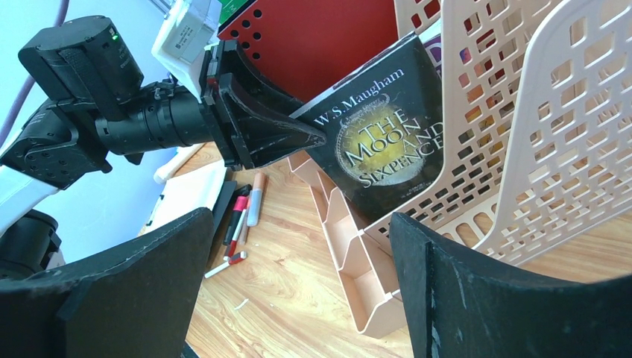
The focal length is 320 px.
farther object (point (508, 276) | point (57, 16)) = point (57, 16)
depth to point (230, 315) (mm) = 550
point (151, 42) range from camera (mm) = 937
more distant: point (131, 342) or point (153, 130) = point (153, 130)
measured depth of point (387, 16) (mm) = 303
point (131, 342)–point (387, 16) distance (mm) = 318
